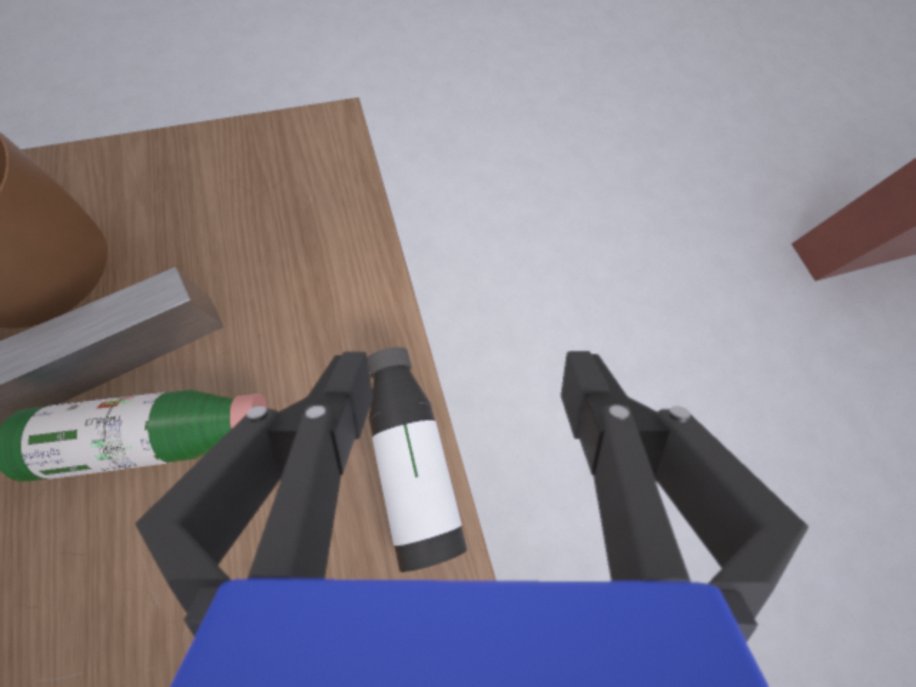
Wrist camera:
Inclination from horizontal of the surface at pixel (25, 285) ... 86 deg
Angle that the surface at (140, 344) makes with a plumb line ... 0 deg
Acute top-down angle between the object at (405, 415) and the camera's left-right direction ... 75 deg
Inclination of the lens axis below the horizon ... 70 deg
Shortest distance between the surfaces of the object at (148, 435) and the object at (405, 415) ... 0.07 m
